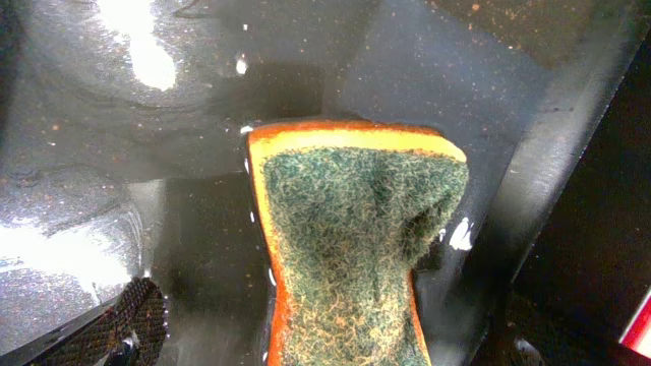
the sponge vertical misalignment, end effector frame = 4 centimetres up
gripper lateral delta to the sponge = 1 centimetre right
